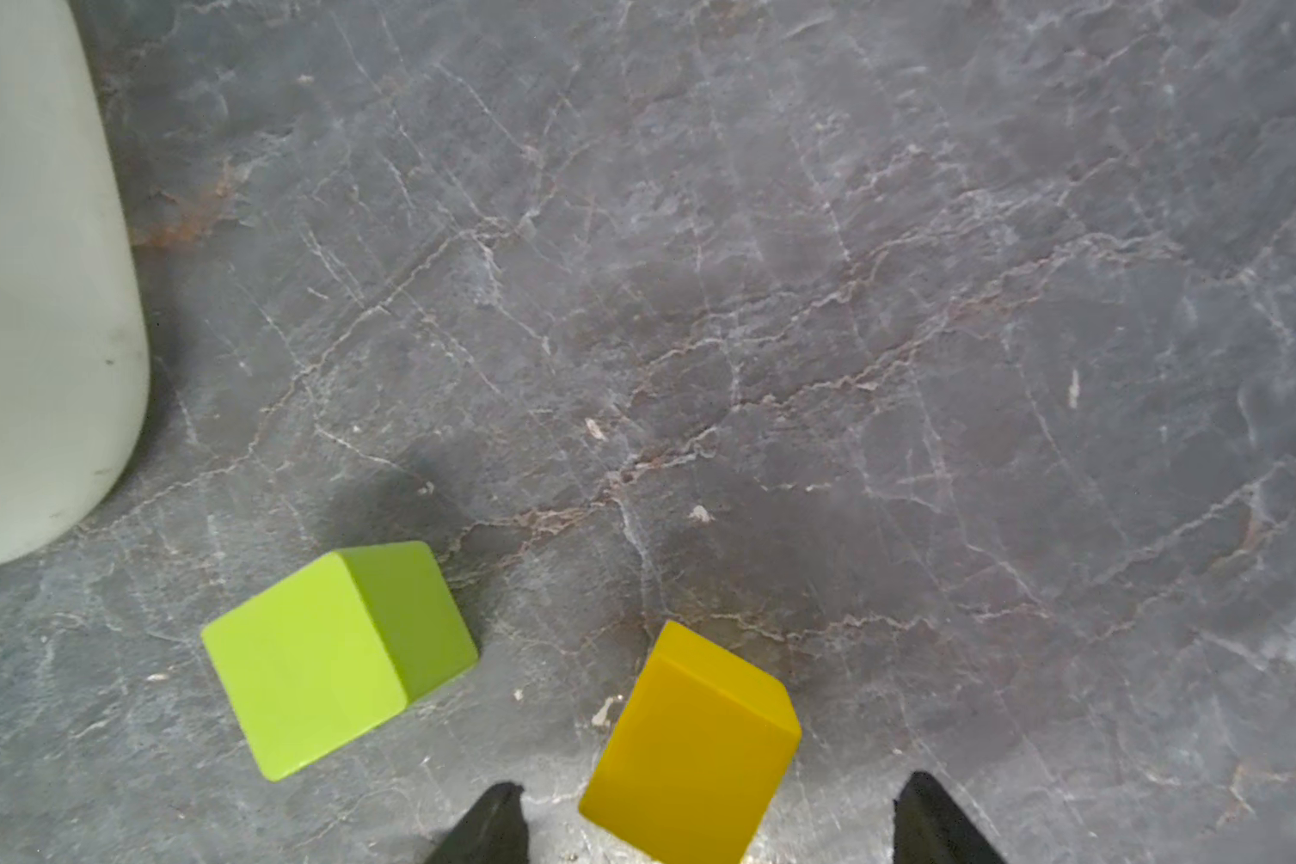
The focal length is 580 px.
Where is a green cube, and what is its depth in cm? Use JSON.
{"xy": [338, 656], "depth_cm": 10.4}
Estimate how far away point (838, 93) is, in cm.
13.3
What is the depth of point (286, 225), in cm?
13.6
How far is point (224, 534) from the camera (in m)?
0.14
